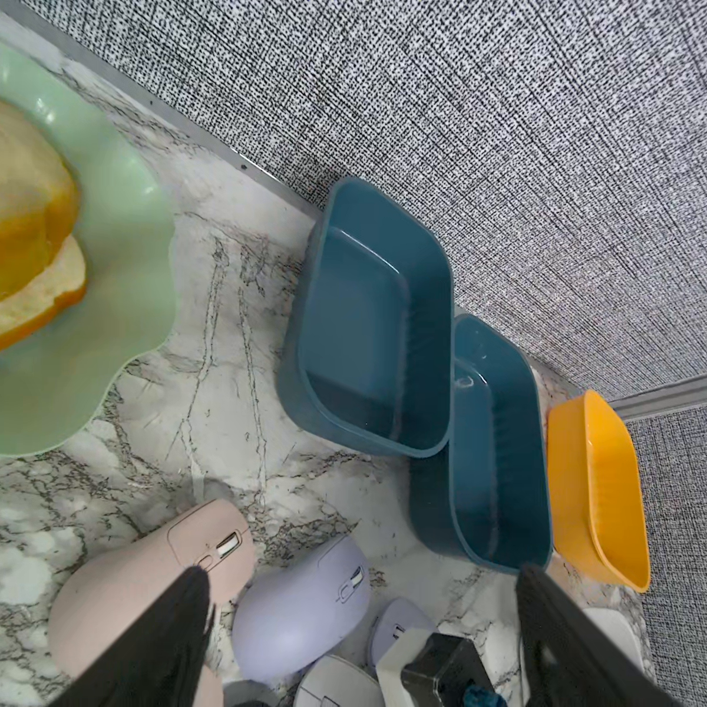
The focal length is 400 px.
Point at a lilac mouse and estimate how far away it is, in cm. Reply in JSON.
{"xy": [302, 607], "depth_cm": 25.9}
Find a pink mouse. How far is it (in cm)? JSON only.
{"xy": [114, 587], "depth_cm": 20.3}
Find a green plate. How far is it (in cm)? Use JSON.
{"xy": [11, 403], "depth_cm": 20.5}
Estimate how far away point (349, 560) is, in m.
0.30
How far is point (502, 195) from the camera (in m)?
0.44
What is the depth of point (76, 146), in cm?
24.0
